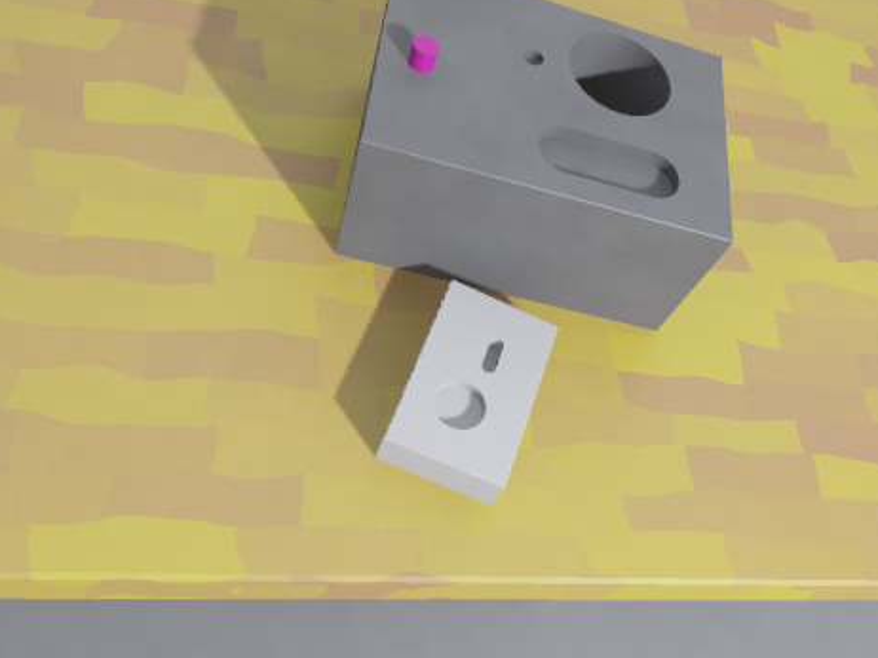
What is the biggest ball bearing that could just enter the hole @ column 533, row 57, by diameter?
0.9 cm
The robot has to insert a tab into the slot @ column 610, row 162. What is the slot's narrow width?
2.5 cm
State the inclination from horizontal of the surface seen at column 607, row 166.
0 degrees
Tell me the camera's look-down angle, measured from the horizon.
56 degrees
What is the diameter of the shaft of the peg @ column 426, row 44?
1.1 cm
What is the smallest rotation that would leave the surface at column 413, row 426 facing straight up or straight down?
0 degrees
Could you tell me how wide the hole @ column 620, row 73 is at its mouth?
4.9 cm
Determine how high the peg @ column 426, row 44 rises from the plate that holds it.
1.0 cm
